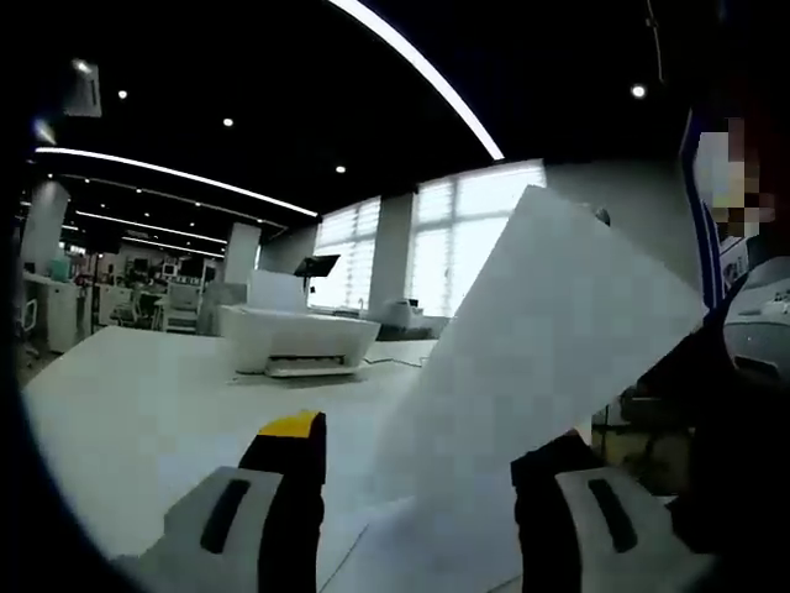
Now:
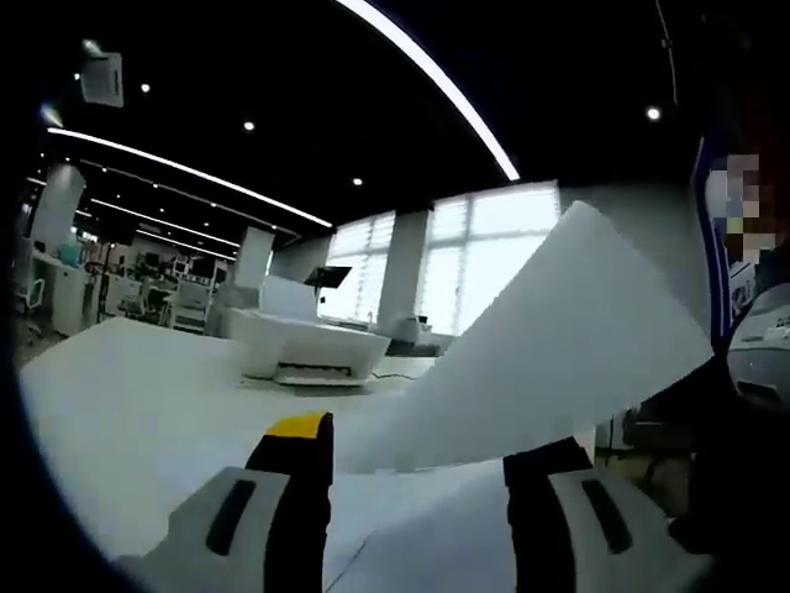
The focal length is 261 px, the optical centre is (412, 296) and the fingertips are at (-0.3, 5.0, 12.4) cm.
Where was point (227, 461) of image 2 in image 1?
[222, 460]
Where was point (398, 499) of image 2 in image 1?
[393, 496]
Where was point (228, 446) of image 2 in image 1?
[225, 443]
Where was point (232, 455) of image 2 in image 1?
[228, 453]
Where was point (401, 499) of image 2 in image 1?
[397, 496]
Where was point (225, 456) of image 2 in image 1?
[221, 453]
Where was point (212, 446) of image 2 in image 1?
[208, 444]
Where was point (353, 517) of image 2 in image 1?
[347, 514]
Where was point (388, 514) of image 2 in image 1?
[383, 510]
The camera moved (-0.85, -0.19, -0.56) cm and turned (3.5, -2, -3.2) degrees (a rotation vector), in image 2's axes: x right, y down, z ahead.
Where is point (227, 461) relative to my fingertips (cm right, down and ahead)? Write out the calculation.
Match in image 1: (222, 460)
Lens distortion: too large to triangulate
Estimated depth ≈ 18.0 cm
Right of the camera ≈ -19.6 cm
Down from the camera ≈ 17.4 cm
Offset = (right, down, depth) − fingertips = (-19.6, 17.4, 18.0) − (-0.3, 5.0, 12.4) = (-19.3, 12.4, 5.6) cm
Between the fingers? no
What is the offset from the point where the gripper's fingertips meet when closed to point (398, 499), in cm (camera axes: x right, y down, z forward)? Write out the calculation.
Match in image 1: (393, 496)
Lens distortion: too large to triangulate
Estimated depth ≈ 20.4 cm
Right of the camera ≈ -1.5 cm
Down from the camera ≈ 20.5 cm
Offset = (right, down, depth) − fingertips = (-1.5, 20.5, 20.4) − (-0.3, 5.0, 12.4) = (-1.2, 15.5, 8.0) cm
Between the fingers? no
